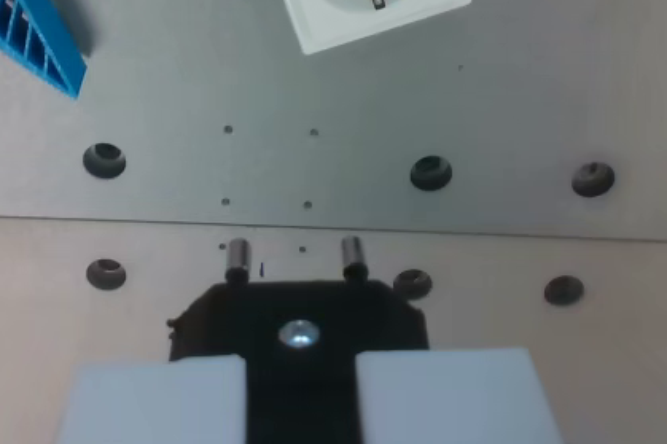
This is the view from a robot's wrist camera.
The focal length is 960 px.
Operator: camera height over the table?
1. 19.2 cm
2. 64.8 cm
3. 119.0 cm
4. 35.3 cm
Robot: 4
